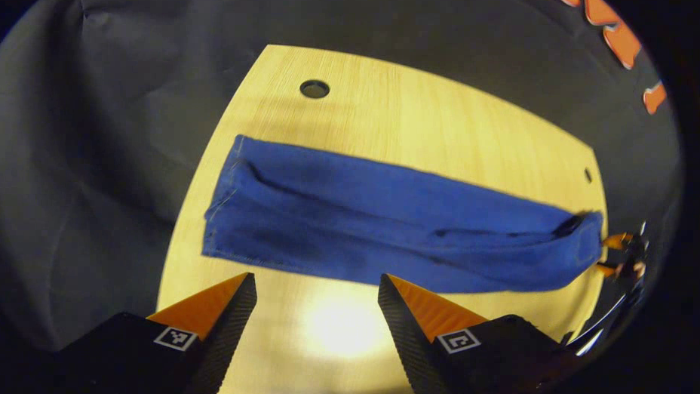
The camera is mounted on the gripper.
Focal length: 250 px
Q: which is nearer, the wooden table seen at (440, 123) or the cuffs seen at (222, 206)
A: The cuffs
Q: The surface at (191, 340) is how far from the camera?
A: Around 6.1 cm
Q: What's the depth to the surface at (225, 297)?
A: Around 10.7 cm
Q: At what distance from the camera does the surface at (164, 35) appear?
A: Around 25.6 cm
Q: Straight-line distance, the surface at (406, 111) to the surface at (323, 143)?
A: Around 16.5 cm
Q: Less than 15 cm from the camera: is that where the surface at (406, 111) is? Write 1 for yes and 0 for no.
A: 0
